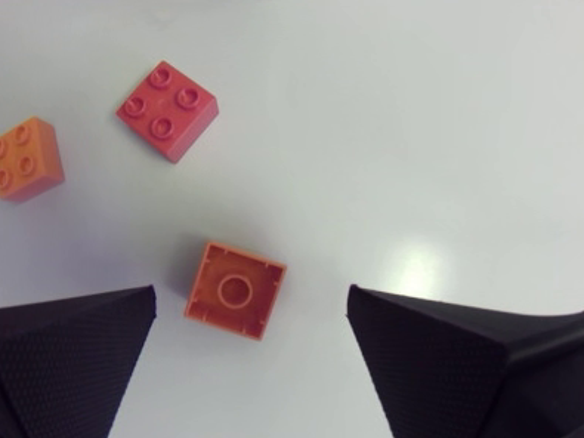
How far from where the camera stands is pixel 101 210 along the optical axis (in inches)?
5.41

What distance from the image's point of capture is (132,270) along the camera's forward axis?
138mm

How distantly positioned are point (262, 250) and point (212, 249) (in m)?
0.03

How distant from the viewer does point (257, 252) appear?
0.15 m

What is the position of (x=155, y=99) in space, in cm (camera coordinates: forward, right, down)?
(12.5, -5.5, -4.9)

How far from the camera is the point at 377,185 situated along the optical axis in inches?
6.11

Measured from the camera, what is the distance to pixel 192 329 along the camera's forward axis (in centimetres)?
14.1

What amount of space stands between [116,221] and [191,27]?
0.10 meters

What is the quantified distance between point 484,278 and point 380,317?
11.0 cm

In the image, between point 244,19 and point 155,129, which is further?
point 244,19

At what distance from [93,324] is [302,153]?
11.3cm

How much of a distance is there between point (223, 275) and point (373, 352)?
6.3cm

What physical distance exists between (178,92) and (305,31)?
76 mm

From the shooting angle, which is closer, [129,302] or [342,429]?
[129,302]

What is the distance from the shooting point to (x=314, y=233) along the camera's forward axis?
15.0 cm

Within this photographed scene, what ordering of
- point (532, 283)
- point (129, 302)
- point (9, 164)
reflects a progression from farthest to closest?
point (532, 283), point (9, 164), point (129, 302)

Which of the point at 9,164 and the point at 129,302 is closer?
the point at 129,302

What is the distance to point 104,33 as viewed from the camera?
139mm

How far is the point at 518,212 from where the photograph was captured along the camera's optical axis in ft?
0.55

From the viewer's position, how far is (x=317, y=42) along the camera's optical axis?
154mm

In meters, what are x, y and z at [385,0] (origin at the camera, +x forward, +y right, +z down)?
(0.162, 0.058, -0.126)

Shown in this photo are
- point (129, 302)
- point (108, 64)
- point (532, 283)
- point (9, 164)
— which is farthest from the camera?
point (532, 283)

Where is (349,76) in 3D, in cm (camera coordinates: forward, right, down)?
(15.6, 3.0, -7.1)
